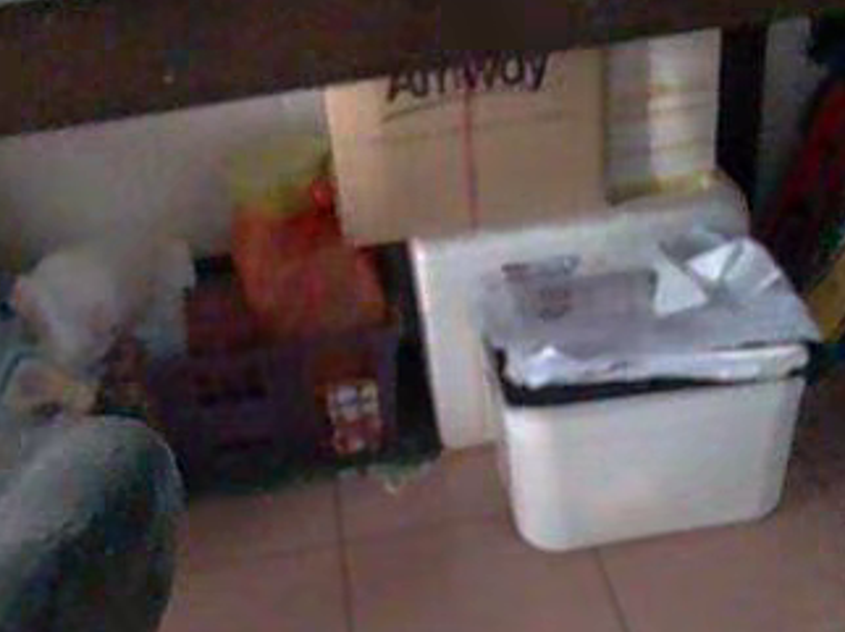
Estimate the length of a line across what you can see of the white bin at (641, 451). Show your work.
Actual size ≈ 28.9 cm
Edge pixels: (500, 469), (794, 432)
Apparent size = √((794 − 500)² + (469 − 432)²) = 296 px
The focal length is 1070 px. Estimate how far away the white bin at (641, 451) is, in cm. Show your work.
Distance = focal length × actual size ÷ apparent size = 1070 × 28.9 ÷ 296 = 104.5 cm
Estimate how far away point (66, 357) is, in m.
1.10
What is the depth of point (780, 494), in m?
1.13
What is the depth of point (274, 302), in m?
1.14
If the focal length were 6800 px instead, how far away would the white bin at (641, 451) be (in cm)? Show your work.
Distance = focal length × actual size ÷ apparent size = 6800 × 28.9 ÷ 296 = 663.9 cm
